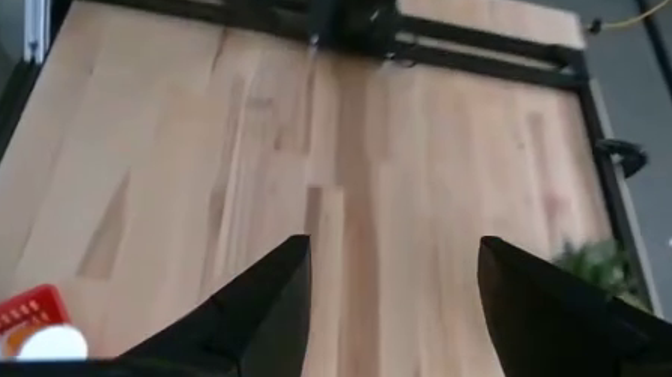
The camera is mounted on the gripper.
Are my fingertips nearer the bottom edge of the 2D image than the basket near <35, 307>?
no
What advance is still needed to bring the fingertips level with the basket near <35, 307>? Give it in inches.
9.5 in
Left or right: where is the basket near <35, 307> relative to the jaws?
left
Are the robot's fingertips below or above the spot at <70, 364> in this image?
above
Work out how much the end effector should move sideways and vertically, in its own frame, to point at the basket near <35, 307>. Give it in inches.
11.0 in left, 7.6 in down
